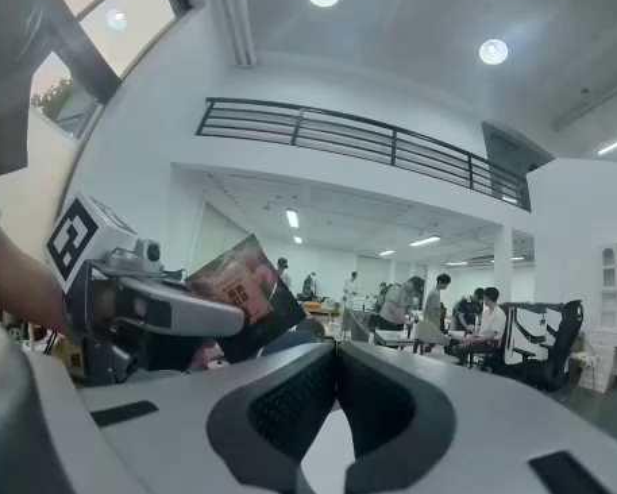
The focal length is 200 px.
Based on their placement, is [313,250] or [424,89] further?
[313,250]

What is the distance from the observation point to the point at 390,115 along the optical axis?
3.264 meters

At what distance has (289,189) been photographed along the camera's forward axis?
376.1cm

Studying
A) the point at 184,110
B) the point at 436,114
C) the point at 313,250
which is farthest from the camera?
the point at 313,250

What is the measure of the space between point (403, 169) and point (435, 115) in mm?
2092

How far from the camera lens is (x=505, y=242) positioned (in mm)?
2703

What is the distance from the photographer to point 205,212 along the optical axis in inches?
165.00

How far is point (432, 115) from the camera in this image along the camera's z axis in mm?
3320

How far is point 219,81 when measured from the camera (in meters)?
3.181

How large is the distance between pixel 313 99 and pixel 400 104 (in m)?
1.752

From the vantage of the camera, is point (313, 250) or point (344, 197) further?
point (313, 250)

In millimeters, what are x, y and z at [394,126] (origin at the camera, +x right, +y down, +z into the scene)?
(1472, -2129, 3035)

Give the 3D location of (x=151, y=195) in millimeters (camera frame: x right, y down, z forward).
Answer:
(-2199, -692, 2494)

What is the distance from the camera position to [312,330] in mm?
2243

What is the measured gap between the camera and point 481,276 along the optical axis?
6.126 metres

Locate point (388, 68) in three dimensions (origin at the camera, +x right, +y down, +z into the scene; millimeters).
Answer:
(1502, -3618, 3075)

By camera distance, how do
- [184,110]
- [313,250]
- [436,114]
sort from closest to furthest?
[184,110] < [436,114] < [313,250]

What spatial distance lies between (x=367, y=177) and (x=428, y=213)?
1.908 meters

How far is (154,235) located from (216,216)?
6.947ft

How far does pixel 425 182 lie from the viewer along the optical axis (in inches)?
108.31

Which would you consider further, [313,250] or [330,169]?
[313,250]

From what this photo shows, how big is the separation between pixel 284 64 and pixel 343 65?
1.217m

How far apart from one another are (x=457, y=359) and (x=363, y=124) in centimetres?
373.0
